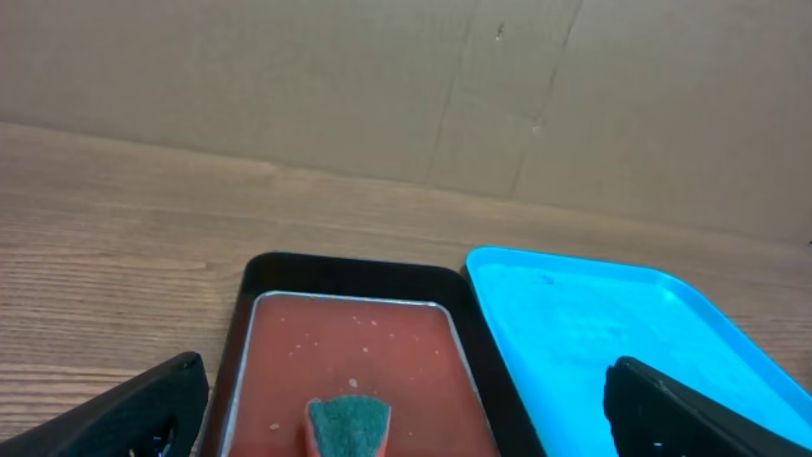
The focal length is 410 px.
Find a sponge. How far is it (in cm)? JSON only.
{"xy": [348, 419], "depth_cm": 24.2}
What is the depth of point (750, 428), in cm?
6.2
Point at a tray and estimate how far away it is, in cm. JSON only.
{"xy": [579, 311], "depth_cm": 43.1}
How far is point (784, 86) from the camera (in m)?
0.64
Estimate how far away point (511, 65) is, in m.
0.57
